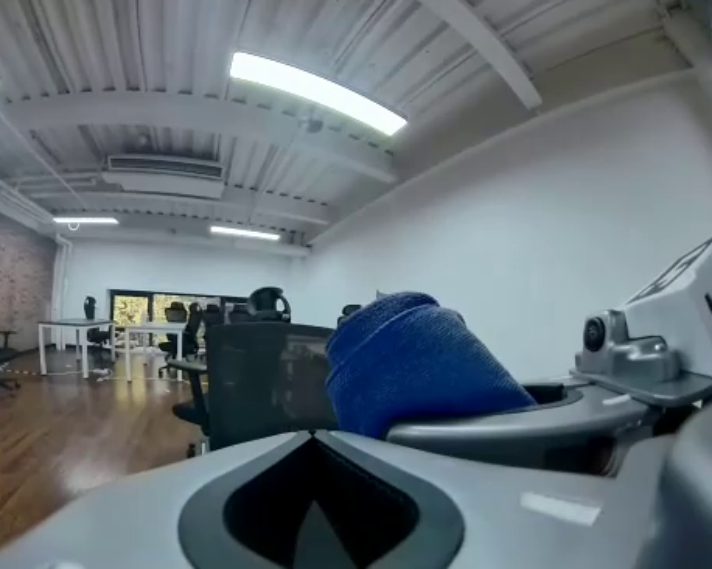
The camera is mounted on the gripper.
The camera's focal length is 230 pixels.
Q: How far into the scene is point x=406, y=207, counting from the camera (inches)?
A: 114 in
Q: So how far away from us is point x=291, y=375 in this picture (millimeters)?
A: 700 mm
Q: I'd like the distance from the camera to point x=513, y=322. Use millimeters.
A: 1769 mm
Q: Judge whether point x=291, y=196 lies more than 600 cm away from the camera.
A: no
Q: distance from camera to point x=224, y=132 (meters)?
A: 1.82 m
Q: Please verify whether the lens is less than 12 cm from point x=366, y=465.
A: yes
